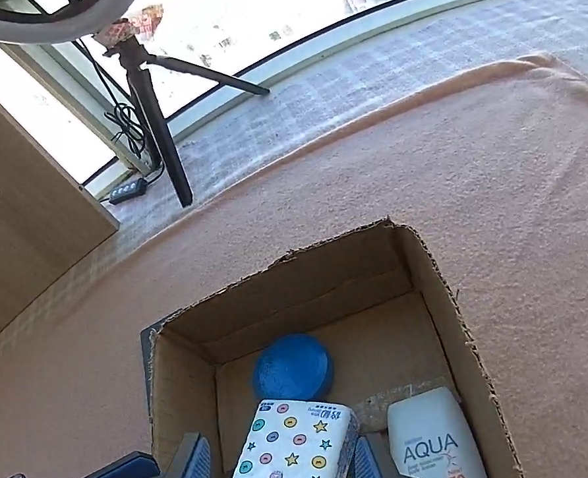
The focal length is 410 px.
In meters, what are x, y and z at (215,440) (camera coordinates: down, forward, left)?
(0.131, 0.240, 0.052)

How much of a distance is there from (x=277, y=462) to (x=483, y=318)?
0.481ft

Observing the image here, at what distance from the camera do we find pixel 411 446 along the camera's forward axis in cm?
17.2

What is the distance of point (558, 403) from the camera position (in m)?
0.17

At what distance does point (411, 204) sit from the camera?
301mm

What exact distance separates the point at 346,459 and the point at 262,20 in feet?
1.76

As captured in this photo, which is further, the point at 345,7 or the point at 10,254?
the point at 345,7

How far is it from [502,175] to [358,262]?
0.14 m

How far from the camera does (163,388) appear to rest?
224mm

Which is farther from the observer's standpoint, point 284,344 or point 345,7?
point 345,7

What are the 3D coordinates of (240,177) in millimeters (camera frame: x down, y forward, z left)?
(-66, 421, 54)

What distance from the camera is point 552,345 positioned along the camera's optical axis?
0.19 meters

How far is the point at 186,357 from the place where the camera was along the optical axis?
0.26 meters

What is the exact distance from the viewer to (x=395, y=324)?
240 millimetres

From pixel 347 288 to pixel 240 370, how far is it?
0.10 metres

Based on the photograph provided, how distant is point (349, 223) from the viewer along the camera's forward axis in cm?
31.7

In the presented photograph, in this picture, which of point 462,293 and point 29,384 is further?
point 29,384

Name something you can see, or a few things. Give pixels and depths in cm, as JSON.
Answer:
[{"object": "black tripod", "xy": [161, 132], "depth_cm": 41.4}, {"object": "white sunscreen tube", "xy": [438, 462], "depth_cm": 16.0}, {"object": "blue round lid", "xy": [294, 374], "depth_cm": 23.1}, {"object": "button-patterned tissue pack", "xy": [289, 475], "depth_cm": 16.9}, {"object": "open cardboard box", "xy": [471, 359], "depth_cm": 15.6}]
